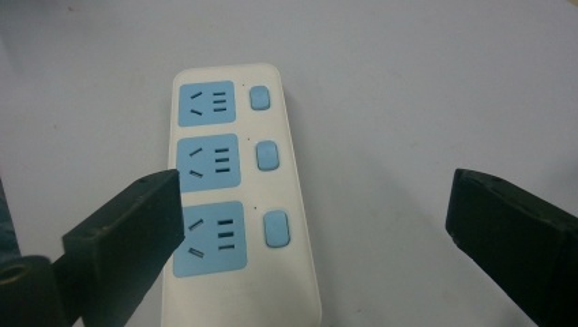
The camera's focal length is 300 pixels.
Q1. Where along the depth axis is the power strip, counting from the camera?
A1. I'd say 0.155 m.

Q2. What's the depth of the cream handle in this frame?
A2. I don't see the cream handle anywhere in the frame.

